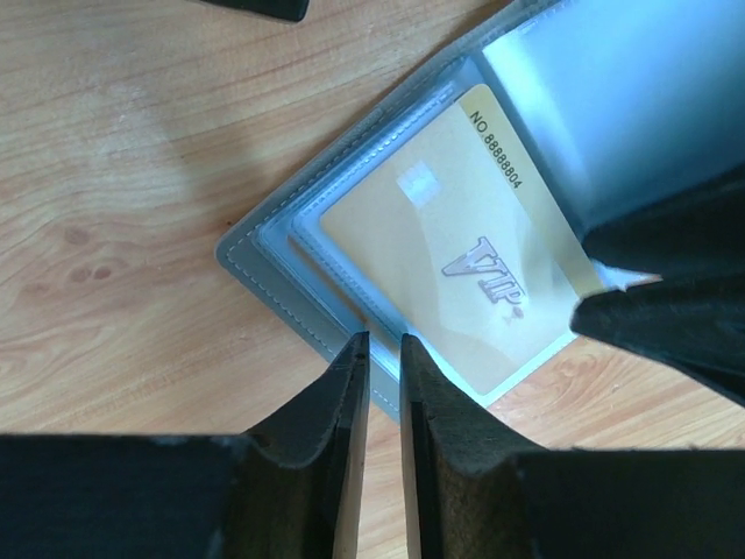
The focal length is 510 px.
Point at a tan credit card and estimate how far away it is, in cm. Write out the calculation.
Pixel: (449, 227)
Edge pixels: (401, 313), (547, 189)
Apparent size = √((547 − 401)² + (313 − 189)²) = 192 px
Actual size ≈ 5.4 cm
Depth = focal length × actual size ÷ apparent size = 510 × 5.4 ÷ 192 = 14.3 cm
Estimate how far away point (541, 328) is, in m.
0.159
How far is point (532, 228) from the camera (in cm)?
14.5
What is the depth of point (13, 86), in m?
0.109
